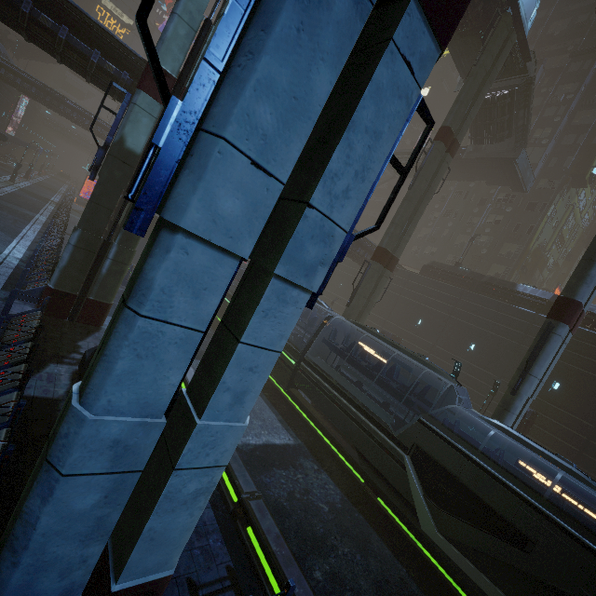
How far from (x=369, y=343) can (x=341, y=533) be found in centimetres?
2526

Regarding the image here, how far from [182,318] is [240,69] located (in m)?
2.41

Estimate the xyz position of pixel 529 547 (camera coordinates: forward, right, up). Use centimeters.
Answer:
(805, 625, -673)

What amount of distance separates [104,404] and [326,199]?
10.6ft

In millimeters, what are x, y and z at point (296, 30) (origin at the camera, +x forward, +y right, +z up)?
(2725, -13, 2448)

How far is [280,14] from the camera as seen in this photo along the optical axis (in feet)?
8.61

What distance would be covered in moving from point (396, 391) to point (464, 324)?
1925 centimetres

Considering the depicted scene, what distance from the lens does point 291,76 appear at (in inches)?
112

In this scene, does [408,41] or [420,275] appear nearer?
[408,41]

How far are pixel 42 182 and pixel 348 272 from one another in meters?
53.8

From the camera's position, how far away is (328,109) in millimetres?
3768

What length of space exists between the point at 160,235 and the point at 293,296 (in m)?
1.70

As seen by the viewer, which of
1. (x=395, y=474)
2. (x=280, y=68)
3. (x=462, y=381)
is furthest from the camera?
(x=462, y=381)

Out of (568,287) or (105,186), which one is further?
(568,287)

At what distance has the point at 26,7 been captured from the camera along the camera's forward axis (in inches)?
517

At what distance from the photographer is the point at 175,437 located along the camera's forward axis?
12.7ft

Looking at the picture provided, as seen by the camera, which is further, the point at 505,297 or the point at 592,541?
the point at 505,297

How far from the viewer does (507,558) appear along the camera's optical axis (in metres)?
8.17

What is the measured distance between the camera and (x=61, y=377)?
8734mm

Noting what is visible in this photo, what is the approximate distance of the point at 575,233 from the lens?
141 ft

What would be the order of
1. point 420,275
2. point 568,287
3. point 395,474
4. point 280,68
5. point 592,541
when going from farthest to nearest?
1. point 420,275
2. point 568,287
3. point 395,474
4. point 592,541
5. point 280,68

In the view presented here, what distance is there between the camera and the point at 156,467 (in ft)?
13.0

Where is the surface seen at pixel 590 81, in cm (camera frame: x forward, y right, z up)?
(3678, 3615, 2672)
